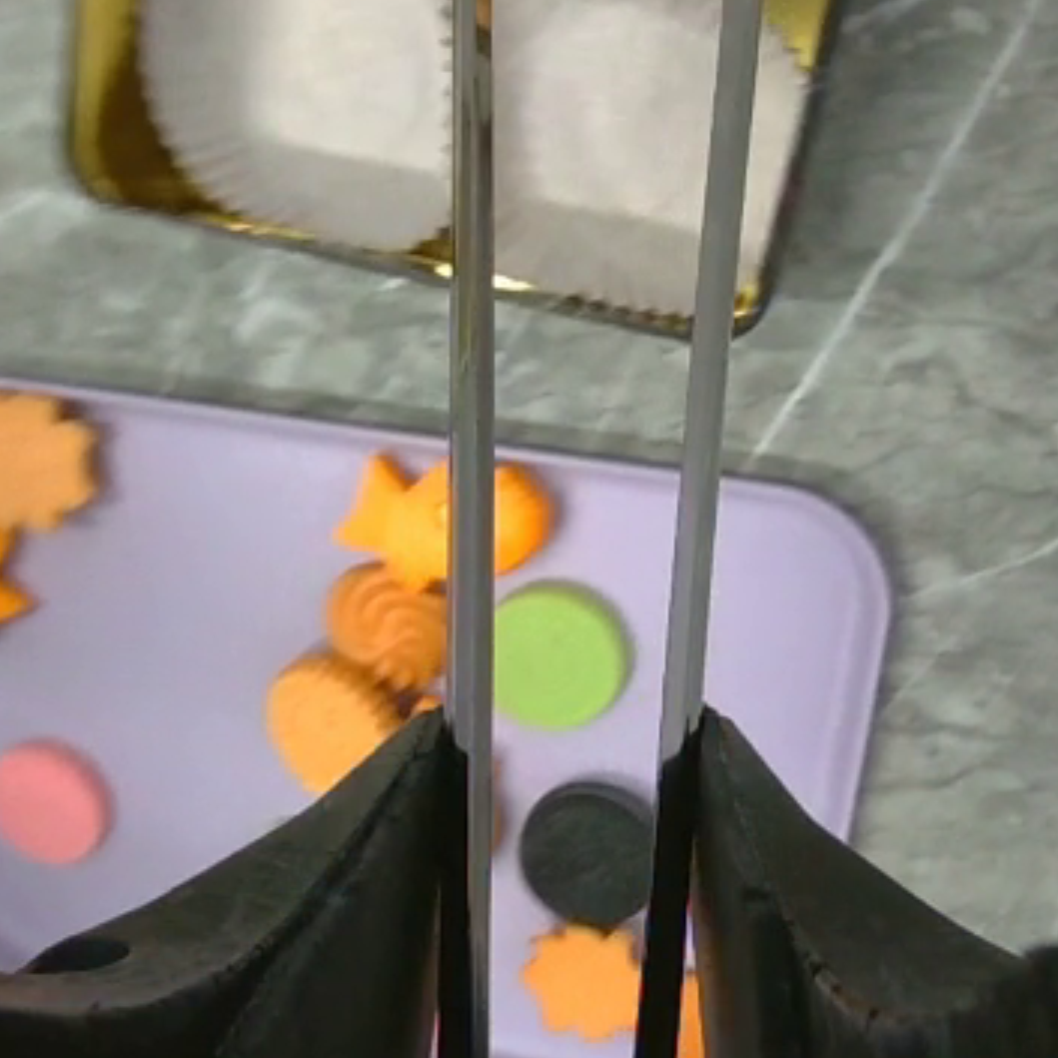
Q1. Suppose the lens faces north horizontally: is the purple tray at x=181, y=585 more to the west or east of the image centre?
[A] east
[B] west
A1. B

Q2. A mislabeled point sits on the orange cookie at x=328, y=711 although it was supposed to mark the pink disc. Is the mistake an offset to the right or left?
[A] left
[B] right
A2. B

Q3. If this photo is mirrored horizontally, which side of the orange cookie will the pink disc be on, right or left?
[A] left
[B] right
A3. B

